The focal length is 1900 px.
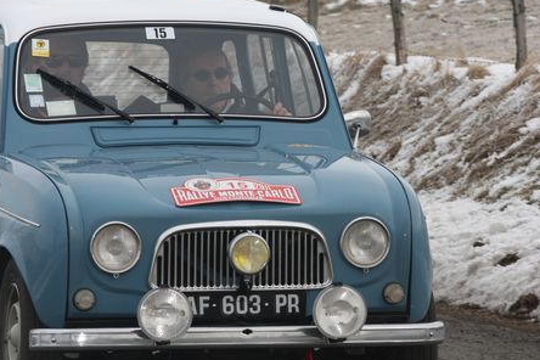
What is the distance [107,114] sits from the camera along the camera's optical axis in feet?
29.6

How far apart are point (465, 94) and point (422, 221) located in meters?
13.1

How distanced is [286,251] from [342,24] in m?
36.1

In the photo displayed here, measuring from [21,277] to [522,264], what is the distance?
6.38 m

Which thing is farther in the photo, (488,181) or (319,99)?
(488,181)

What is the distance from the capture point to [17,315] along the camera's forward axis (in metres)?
8.05

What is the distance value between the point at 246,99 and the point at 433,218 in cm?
743

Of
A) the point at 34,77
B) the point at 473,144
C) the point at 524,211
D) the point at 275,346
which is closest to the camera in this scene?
the point at 275,346

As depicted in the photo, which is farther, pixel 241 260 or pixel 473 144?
pixel 473 144

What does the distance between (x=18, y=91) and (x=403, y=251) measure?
7.15 feet

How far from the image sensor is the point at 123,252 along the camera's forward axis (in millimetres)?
7671

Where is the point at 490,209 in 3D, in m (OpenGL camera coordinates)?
(1.87, -0.25, -16.13)

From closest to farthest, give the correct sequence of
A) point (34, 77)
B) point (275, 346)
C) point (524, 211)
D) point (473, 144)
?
point (275, 346)
point (34, 77)
point (524, 211)
point (473, 144)

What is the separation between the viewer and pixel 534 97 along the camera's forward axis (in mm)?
19118

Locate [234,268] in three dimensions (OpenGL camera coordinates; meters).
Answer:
(-0.15, -0.36, -7.71)

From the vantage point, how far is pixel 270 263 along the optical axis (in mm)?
7777

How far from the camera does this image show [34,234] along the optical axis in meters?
7.78

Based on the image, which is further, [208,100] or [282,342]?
[208,100]

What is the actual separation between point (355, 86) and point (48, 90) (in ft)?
50.2

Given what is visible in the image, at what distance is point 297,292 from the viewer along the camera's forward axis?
781 centimetres

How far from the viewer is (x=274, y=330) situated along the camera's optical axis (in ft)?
25.2

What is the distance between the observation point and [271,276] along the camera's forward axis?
7.78 metres

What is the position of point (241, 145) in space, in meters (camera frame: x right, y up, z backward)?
(-0.13, 0.16, -8.94)
